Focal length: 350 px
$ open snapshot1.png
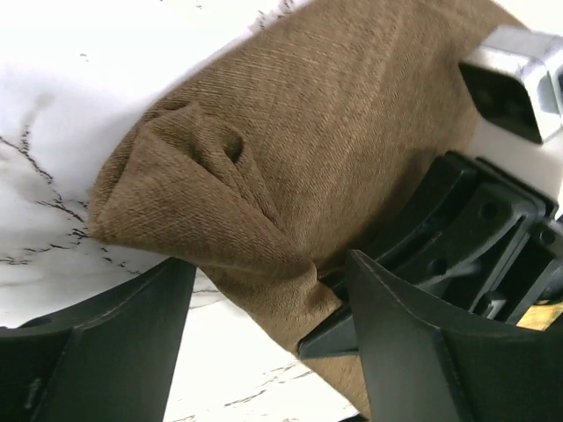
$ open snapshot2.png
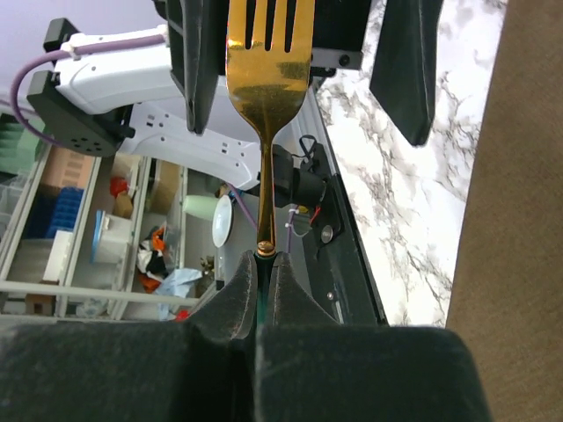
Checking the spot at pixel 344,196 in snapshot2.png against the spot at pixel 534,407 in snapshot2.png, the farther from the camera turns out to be the spot at pixel 344,196 in snapshot2.png.
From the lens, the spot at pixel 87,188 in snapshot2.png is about 229.4 centimeters away.
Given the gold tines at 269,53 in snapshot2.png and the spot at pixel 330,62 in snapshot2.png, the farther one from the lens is the spot at pixel 330,62 in snapshot2.png.
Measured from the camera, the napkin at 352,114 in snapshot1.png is 15.9 centimeters away.
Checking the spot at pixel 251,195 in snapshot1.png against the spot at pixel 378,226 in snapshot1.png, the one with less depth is the spot at pixel 251,195 in snapshot1.png.
